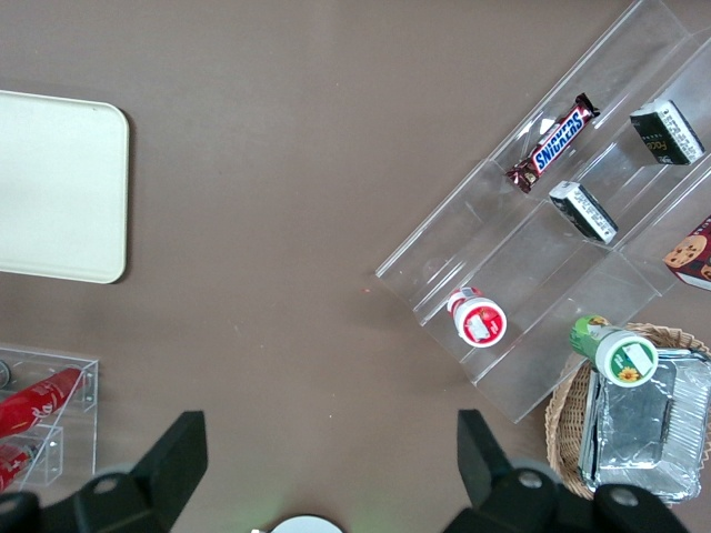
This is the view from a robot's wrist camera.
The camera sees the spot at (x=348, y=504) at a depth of 69.4 cm.
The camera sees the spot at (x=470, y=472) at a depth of 12.3 cm.
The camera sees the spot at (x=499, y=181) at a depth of 59.3 cm.
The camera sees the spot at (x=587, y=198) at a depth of 47.2 cm.
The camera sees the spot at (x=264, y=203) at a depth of 61.3 cm.
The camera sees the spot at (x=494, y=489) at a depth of 10.1 cm.
